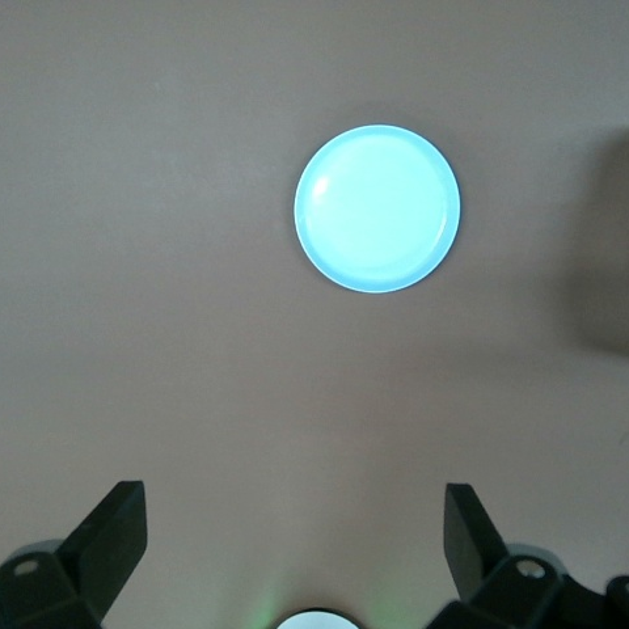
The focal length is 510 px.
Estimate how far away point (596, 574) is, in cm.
66.5
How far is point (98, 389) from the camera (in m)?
0.67
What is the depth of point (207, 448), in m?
0.67
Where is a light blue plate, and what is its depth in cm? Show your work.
Location: (379, 209)
Opposite edges: (378, 126), (378, 292)
Apparent size = 292 - 126 = 166 px
Physical size: about 18.6 cm
Distance from the camera = focal length * physical size / apparent size = 510 * 18.6 / 166 = 57.1 cm
